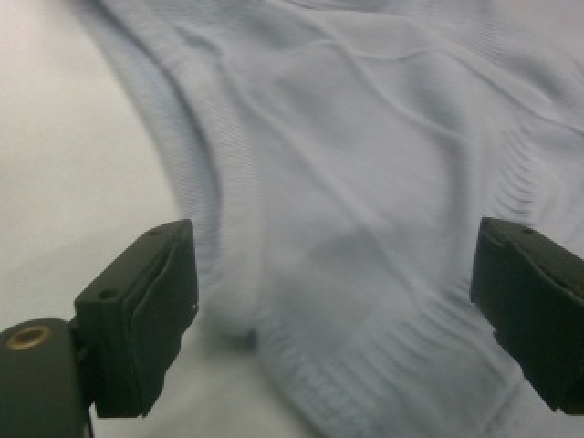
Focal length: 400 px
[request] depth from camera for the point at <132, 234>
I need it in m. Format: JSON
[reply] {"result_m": 0.136}
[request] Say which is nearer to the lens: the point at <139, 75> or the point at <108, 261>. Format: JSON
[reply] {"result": "point at <108, 261>"}
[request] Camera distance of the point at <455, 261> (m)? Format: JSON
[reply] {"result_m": 0.149}
